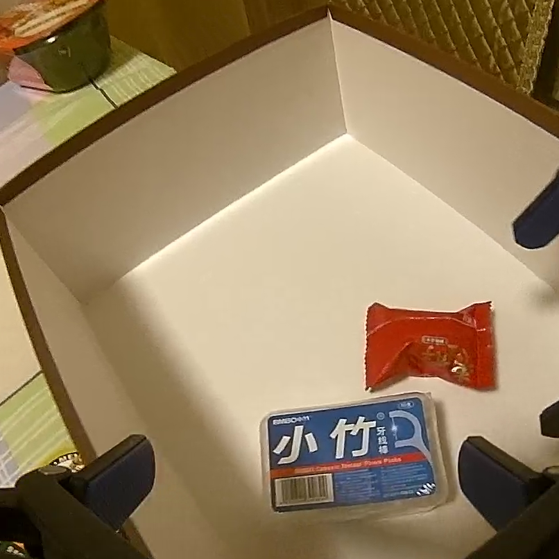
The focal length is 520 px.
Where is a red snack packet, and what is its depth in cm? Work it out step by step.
Location: (431, 346)
Opposite edges: (365, 346), (496, 346)
Size in pixels = 496 − 365 = 131 px
Real size ≈ 7.0 cm
Distance from the camera = focal length × real size ÷ size in pixels = 520 × 7.0 ÷ 131 = 27.8 cm
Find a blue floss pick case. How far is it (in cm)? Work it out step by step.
Location: (358, 465)
Opposite edges: (266, 472), (440, 448)
Size in pixels = √((440 − 266)² + (472 − 448)²) = 176 px
Real size ≈ 8.2 cm
Distance from the camera = focal length × real size ÷ size in pixels = 520 × 8.2 ÷ 176 = 24.2 cm
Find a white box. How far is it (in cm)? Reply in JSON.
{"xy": [207, 103], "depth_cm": 29.7}
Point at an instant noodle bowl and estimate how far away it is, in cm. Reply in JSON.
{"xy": [58, 37], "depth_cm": 43.1}
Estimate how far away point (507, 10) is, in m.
0.542
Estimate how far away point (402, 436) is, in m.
0.233
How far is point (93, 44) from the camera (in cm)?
47.2
